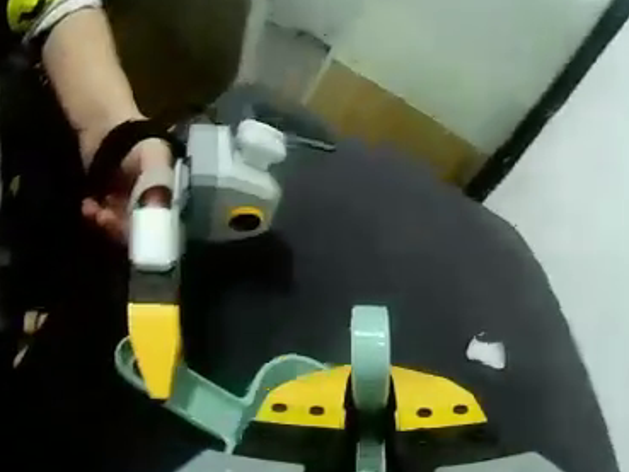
**What's the range from the camera to the surface at (605, 348) (mm)? Return JSON.**
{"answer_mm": 438}

**distance the surface at (258, 60) and the surface at (300, 123)
[mm] Return JSON.**
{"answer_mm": 438}

**Let me know the depth of the surface at (484, 462). [mm] Return JSON.**
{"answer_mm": 53}

**Tell me if the surface at (258, 60) is farther away than the surface at (496, 341). Return JSON.**
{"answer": true}

**the surface at (278, 33) or the surface at (300, 123) nearer to camera
Return JSON.**
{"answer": "surface at (300, 123)"}

